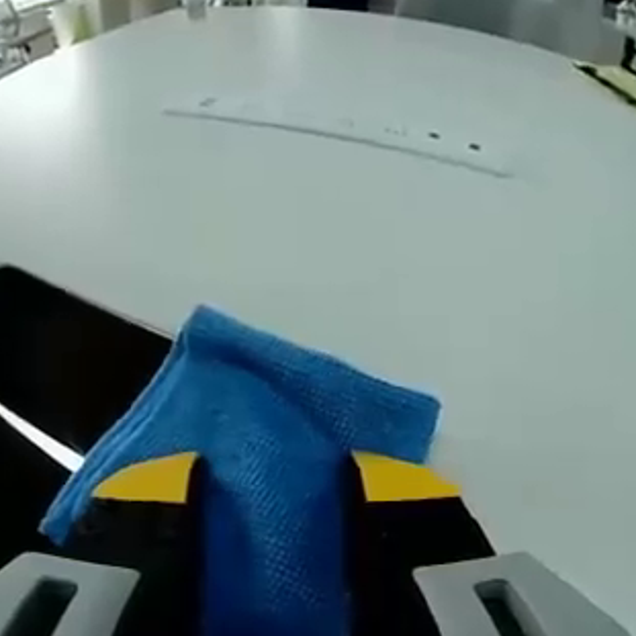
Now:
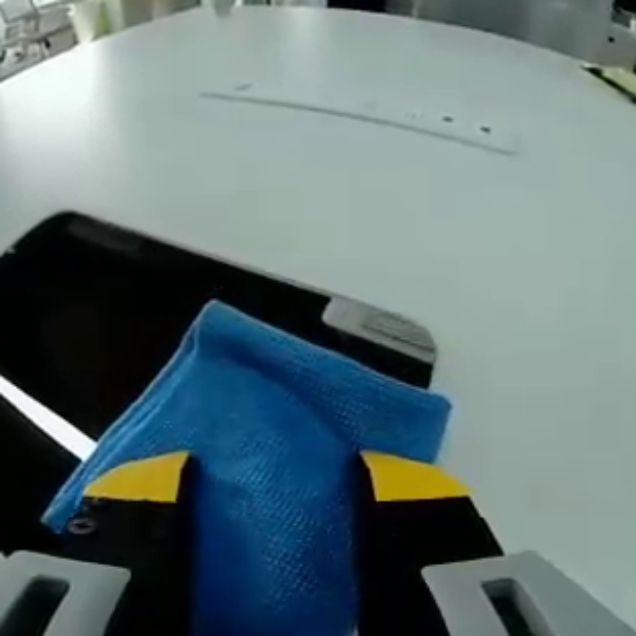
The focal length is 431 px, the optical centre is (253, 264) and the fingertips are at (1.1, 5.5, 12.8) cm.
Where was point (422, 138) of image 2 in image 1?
[407, 158]
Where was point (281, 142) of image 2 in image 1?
[253, 167]
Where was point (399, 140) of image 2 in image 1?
[383, 159]
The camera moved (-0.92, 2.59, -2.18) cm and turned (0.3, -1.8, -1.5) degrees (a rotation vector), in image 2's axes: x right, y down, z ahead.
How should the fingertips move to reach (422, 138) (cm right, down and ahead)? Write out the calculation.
In image 1: (407, 158)
Lens distortion: too large to triangulate
Depth ≈ 31.1 cm
Right of the camera ≈ 13.3 cm
Down from the camera ≈ -10.0 cm
From the fingertips = (right, down, depth) - fingertips = (13.3, -10.0, 31.1) - (1.1, 5.5, 12.8) = (12.2, -15.5, 18.3) cm
Between the fingers? no
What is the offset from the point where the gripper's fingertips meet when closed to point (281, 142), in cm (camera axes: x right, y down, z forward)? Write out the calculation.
In image 1: (253, 167)
Lens distortion: too large to triangulate
Depth ≈ 31.2 cm
Right of the camera ≈ 2.1 cm
Down from the camera ≈ -9.2 cm
From the fingertips = (right, down, depth) - fingertips = (2.1, -9.2, 31.2) - (1.1, 5.5, 12.8) = (1.0, -14.7, 18.4) cm
Between the fingers? no
